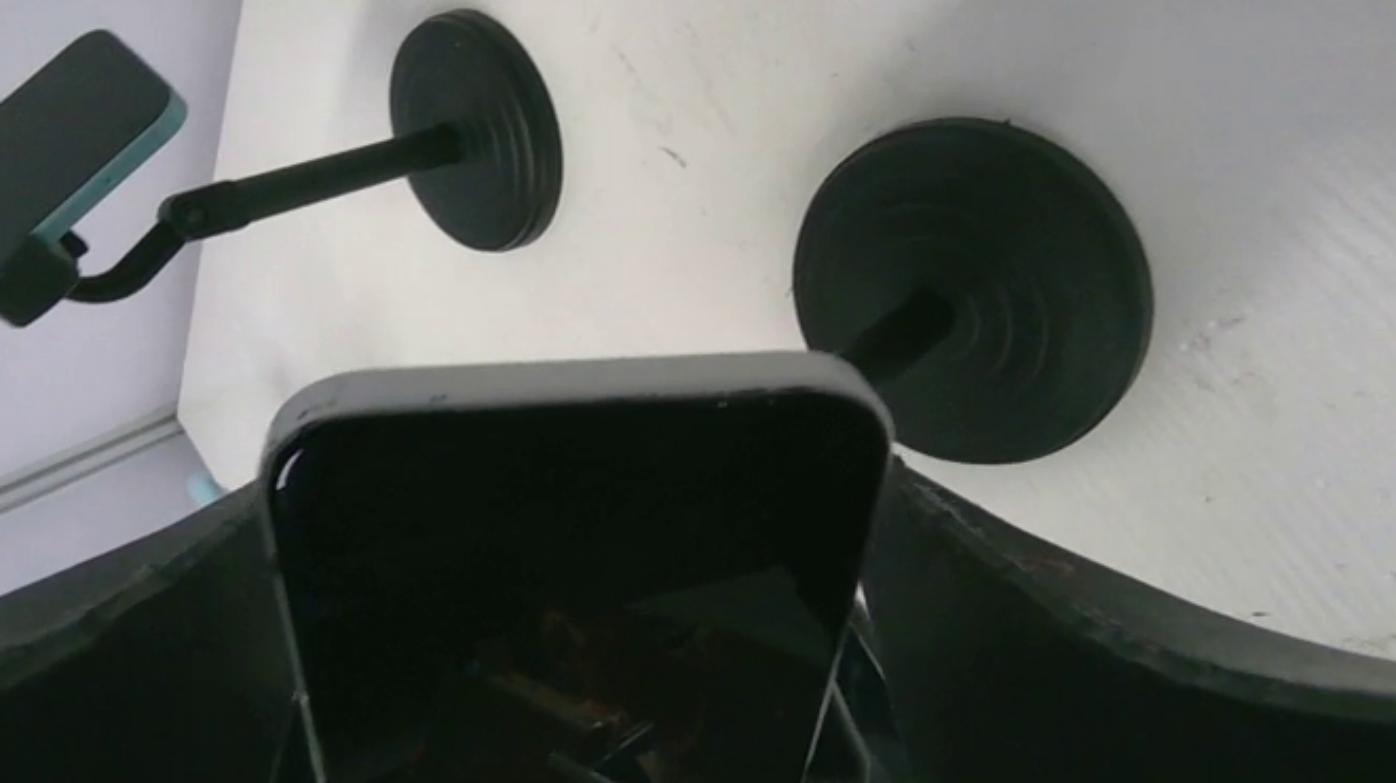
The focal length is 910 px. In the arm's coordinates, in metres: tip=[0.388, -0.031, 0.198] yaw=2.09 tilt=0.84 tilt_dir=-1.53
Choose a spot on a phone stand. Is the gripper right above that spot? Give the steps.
Phone stand: at (970, 264)
Going straight down, the gripper lands at: (1032, 200)
Gap right in the image ≈ -0.013 m
Gap up in the image ≈ -0.024 m
Image right, in the arm's axes = (cos(yaw), sin(yaw)) = (cos(2.09), sin(2.09)) = (-0.496, 0.868)
Image up, in the arm's axes = (-sin(yaw), cos(yaw)) = (-0.868, -0.496)
Move = gap right × image right + gap up × image up = -0.013 × (-0.496, 0.868) + (-0.024) × (-0.868, -0.496) = (0.027, 0.001) m
Target = tip + move = (0.388, -0.031) + (0.027, 0.001) = (0.415, -0.030) m
Distance to move = √(0.027² + 0.001²) = 0.027 m
Lined up (within 0.02 m)? 0.027 ≥ 0.02, so no
